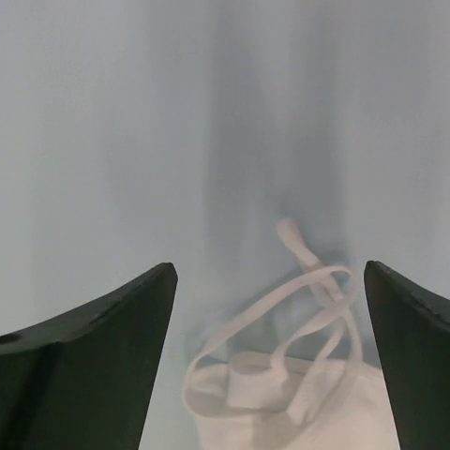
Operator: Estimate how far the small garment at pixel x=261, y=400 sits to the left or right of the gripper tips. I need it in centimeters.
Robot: 0.6 centimetres left
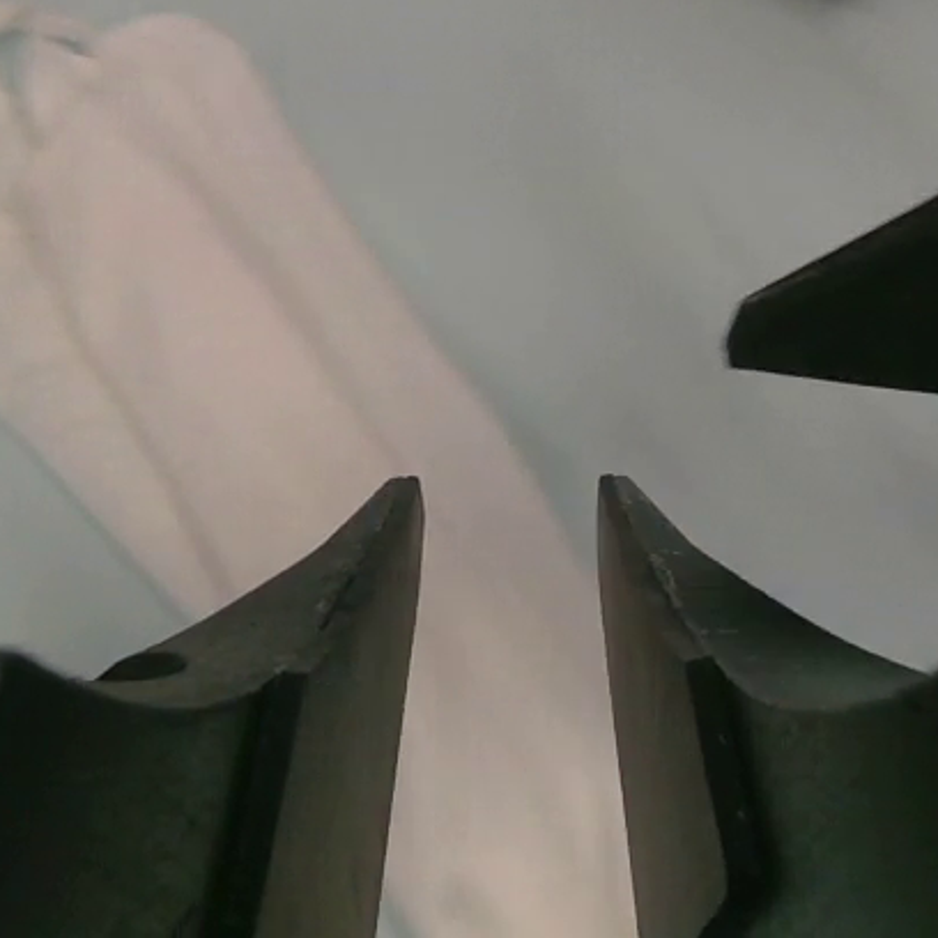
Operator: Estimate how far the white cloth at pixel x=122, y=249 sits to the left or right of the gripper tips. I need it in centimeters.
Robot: 13.5 centimetres left
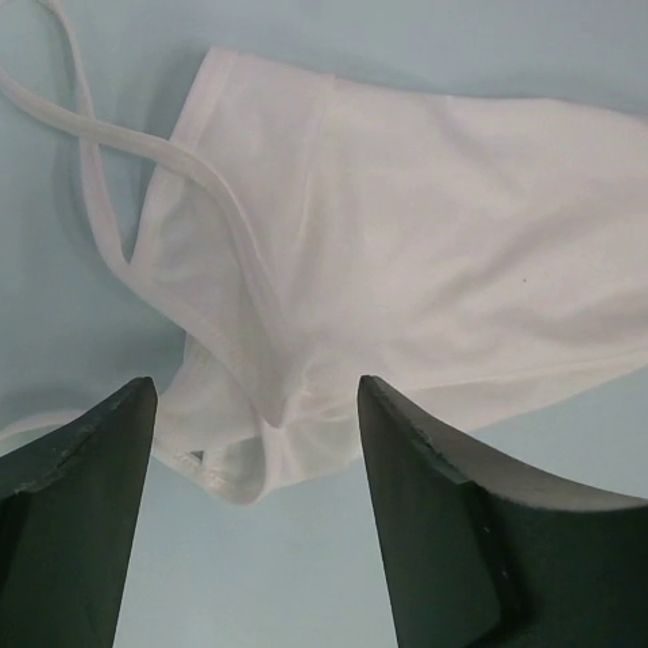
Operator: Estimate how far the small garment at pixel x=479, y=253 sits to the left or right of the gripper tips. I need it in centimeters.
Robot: 9.0 centimetres right
